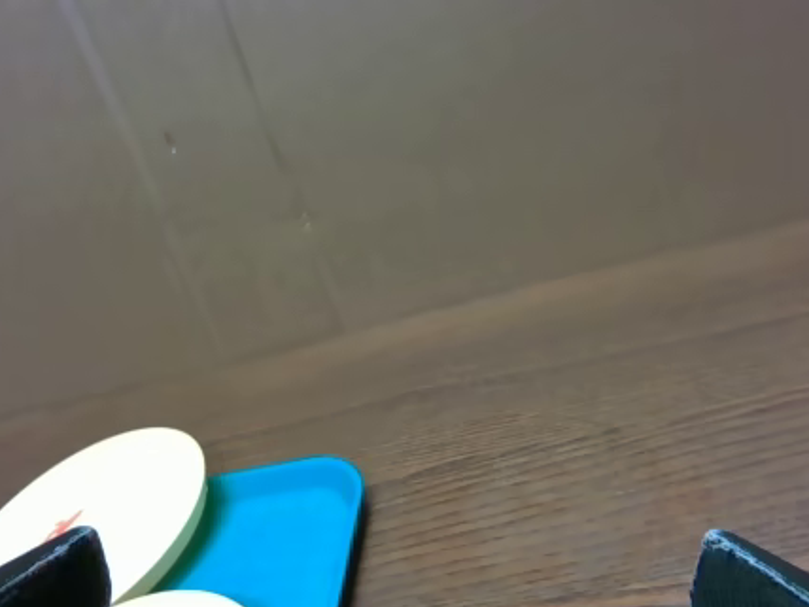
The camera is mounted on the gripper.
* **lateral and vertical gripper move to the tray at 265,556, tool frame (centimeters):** left by 8 / down by 21
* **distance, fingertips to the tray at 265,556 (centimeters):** 31
